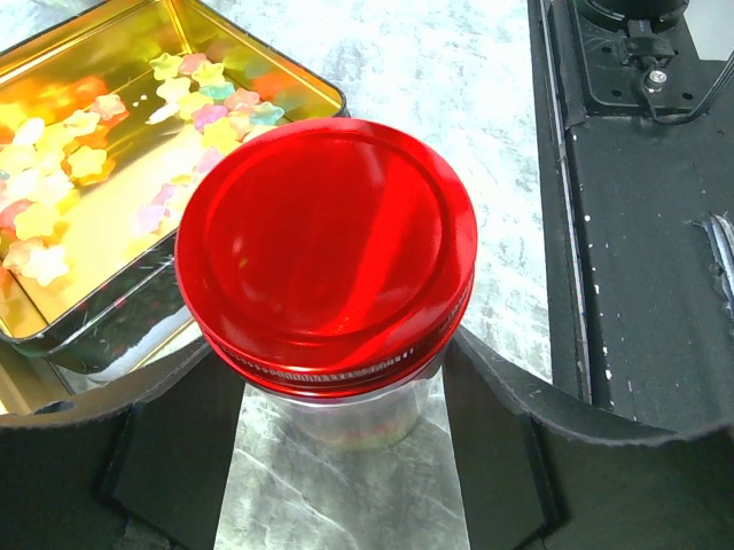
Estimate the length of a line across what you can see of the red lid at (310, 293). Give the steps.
Real span ≈ 6.3 cm
Edges: (267, 392), (384, 127)
Span in the image = √((384 - 267)² + (392 - 127)²) = 290 px
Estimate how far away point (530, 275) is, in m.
0.220
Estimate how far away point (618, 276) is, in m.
0.216
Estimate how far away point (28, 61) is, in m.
0.245
